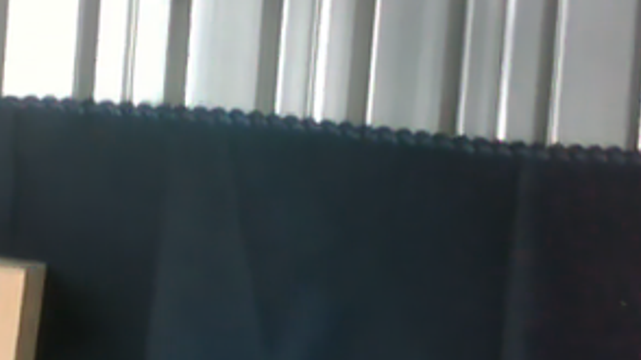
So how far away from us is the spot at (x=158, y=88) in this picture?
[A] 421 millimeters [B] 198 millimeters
A
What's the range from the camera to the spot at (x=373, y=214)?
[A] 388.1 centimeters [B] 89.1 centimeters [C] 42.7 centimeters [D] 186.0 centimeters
C
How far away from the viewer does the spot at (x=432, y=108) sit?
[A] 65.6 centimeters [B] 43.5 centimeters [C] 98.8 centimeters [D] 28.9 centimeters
B
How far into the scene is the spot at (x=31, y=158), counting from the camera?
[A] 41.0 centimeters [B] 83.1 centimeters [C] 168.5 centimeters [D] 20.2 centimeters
A
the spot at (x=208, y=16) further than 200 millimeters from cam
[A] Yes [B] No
A
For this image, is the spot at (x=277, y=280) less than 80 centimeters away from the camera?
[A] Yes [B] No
A
